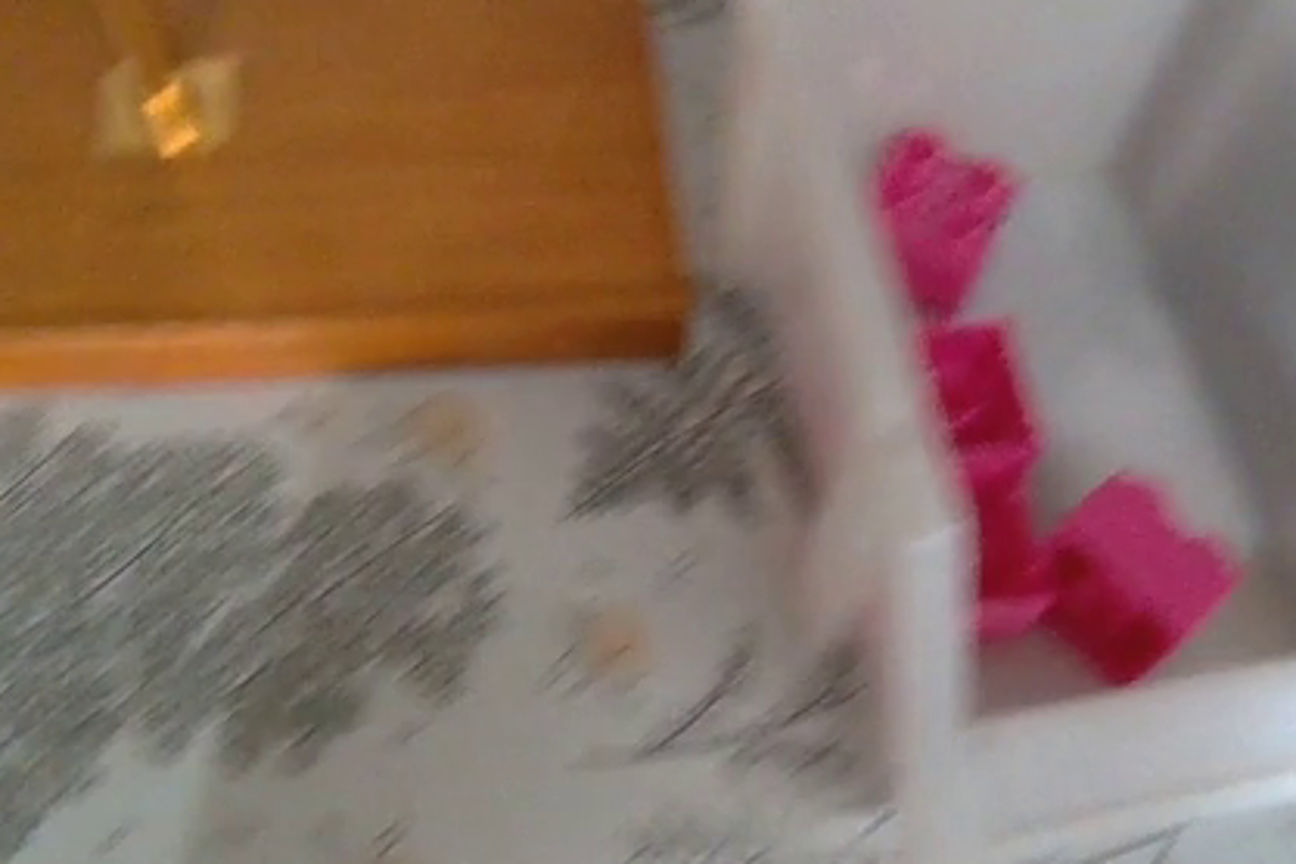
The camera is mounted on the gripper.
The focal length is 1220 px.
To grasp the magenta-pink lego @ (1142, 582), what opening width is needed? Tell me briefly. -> Looks like 3.0 centimetres.
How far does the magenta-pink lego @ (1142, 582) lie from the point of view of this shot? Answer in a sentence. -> I'd estimate 22.4 centimetres.
